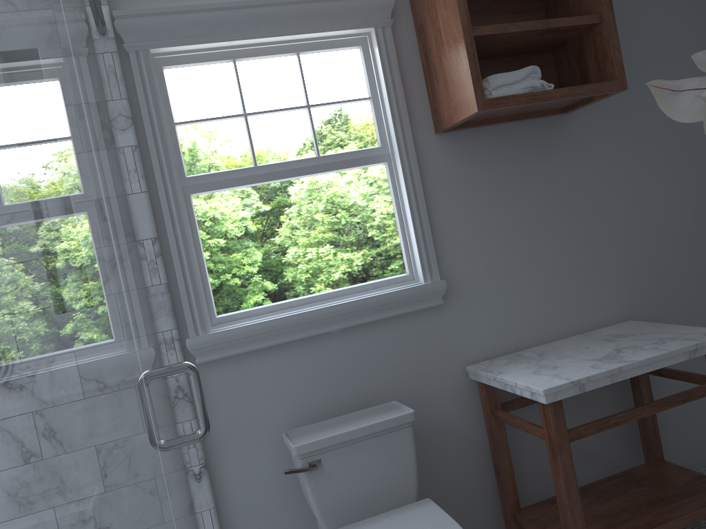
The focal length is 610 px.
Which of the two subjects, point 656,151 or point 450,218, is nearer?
point 450,218

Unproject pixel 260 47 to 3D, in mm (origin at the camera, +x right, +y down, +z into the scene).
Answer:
(-355, -831, 2342)

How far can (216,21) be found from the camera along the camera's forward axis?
2184 mm

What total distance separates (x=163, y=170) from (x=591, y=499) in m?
2.06

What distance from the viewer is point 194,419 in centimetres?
214

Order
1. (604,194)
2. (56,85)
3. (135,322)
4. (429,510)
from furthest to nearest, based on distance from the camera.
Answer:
(604,194) → (429,510) → (56,85) → (135,322)

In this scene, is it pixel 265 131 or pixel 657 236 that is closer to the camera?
pixel 657 236

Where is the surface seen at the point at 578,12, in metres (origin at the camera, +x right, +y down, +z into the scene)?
(0.89, -1.00, 2.43)

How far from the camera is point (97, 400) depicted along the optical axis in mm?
1375

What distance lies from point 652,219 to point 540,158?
63 cm

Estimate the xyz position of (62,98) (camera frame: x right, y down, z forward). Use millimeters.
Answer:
(-727, -417, 1530)

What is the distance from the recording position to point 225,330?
2171 mm

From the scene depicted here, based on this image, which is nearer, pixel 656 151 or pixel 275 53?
pixel 275 53

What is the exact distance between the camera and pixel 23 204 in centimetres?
189

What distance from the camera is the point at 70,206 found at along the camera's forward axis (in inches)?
62.3

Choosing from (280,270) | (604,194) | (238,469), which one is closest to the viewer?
(238,469)

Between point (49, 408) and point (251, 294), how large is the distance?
1278 centimetres

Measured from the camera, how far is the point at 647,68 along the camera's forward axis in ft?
9.12

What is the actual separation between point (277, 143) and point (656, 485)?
13.6 m

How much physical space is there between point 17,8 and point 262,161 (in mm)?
13388

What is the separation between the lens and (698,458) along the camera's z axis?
282 centimetres

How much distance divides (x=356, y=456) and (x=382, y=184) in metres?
13.1

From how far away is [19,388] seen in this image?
1.84 meters
